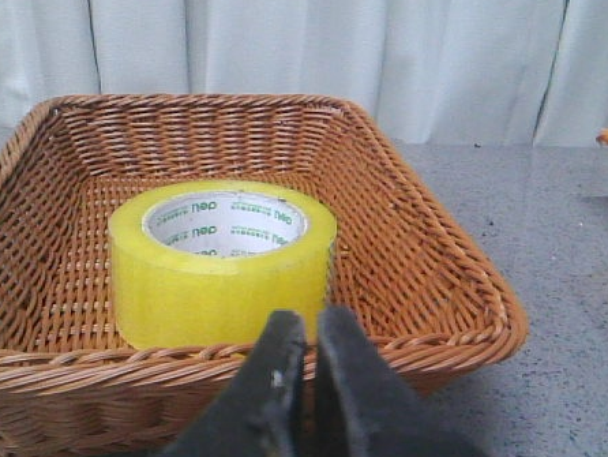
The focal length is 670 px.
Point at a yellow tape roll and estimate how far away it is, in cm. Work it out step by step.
Pixel: (181, 292)
Edge pixels: (112, 267), (330, 256)
Apparent size = √((330 - 112)² + (267 - 256)²) = 218 px
Real size ≈ 10.0 cm
Depth = focal length · real size / apparent size = 670 · 10.0 / 218 = 30.7 cm
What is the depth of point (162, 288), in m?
0.292
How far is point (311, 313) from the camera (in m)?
0.309
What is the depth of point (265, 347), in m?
0.094
